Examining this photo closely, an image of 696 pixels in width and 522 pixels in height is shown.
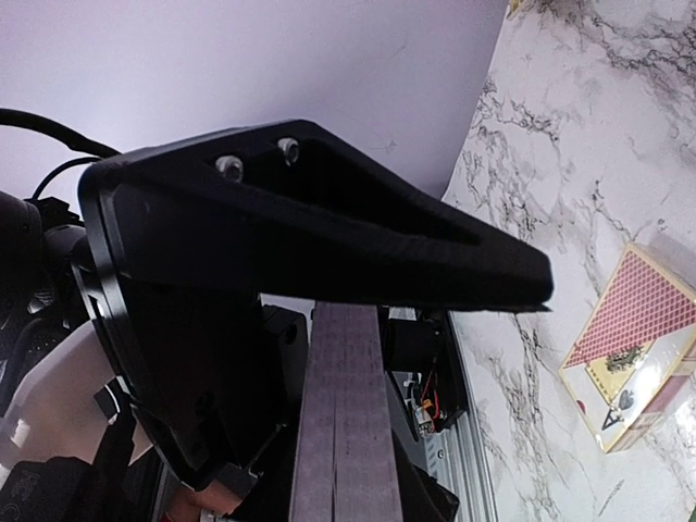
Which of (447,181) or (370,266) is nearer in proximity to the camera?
(370,266)

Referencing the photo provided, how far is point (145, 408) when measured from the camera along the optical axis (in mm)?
89

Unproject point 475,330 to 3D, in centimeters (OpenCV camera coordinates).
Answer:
(13.7, 7.1, 35.4)

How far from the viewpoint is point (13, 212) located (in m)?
0.10

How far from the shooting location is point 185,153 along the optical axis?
0.06 m

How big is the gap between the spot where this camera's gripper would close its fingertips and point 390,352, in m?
0.32

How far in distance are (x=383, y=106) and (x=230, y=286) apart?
1.511 ft

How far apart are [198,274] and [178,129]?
1.685 ft

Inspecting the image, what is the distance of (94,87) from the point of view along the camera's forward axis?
0.43m

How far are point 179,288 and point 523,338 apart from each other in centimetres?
26.7

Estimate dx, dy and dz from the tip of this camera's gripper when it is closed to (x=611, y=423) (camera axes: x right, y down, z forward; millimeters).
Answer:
(135, 31, 47)

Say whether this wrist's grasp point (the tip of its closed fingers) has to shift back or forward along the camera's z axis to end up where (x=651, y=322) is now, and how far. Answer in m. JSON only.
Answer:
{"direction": "forward", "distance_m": 0.036}

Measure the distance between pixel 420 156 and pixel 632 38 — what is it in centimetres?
36.0

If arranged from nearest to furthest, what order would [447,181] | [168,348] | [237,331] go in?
[168,348] → [237,331] → [447,181]

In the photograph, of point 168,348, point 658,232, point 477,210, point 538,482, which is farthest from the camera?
point 477,210

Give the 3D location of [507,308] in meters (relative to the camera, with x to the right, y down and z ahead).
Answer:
(0.029, 0.009, 0.060)

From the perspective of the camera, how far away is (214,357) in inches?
3.78

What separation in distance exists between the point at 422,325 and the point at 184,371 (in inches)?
14.28

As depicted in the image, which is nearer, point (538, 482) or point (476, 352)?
point (538, 482)

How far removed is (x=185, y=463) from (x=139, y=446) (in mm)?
21

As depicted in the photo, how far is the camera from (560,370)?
19.2 centimetres

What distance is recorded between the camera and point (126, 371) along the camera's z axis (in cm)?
8.3

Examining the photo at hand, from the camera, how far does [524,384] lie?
25.4cm

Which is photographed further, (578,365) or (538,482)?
(538,482)

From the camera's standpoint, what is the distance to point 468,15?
14.74 inches

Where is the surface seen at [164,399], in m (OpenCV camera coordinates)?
(-0.043, 0.035, 0.081)

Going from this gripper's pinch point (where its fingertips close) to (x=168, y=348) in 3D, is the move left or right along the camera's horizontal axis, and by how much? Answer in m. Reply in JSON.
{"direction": "left", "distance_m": 0.041}
